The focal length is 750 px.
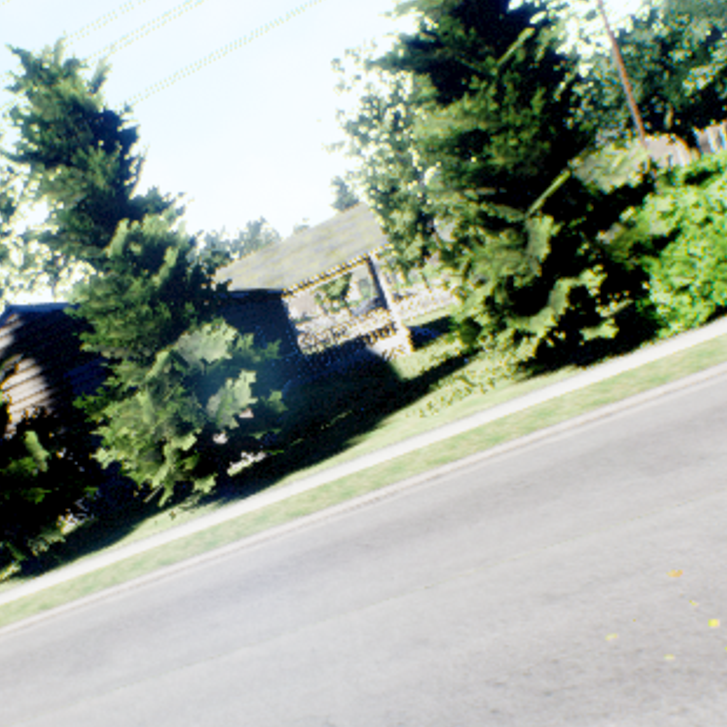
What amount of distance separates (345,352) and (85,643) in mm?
24420

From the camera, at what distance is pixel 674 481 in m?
8.96

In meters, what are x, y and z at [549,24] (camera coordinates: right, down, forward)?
(3.46, -6.50, 16.83)

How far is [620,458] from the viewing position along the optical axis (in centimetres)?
1039

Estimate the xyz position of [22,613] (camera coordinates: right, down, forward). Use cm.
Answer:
(-674, 494, 1346)

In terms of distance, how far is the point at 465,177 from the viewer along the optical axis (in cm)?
1642

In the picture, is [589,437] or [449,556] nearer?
[449,556]

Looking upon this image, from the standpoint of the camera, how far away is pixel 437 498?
11543mm

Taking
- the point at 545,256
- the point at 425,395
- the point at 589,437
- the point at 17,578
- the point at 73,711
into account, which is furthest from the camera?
the point at 425,395

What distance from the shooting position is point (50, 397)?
2088 centimetres

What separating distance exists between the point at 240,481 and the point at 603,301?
30.6 feet

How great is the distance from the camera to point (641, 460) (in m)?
10.0

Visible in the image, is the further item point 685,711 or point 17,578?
point 17,578

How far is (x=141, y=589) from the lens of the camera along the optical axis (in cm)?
1247

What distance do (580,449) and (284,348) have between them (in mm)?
23975

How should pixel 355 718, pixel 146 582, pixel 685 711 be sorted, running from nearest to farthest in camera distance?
pixel 685 711 < pixel 355 718 < pixel 146 582

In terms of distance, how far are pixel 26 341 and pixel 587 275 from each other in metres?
14.8

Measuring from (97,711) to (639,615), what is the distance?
19.3 ft

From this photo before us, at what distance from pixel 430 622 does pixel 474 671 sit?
1217 millimetres

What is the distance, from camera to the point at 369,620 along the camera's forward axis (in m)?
7.97

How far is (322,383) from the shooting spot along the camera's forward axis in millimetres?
30236

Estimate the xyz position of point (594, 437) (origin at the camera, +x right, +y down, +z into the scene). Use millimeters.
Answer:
(3301, 1186, 11752)

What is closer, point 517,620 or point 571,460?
point 517,620
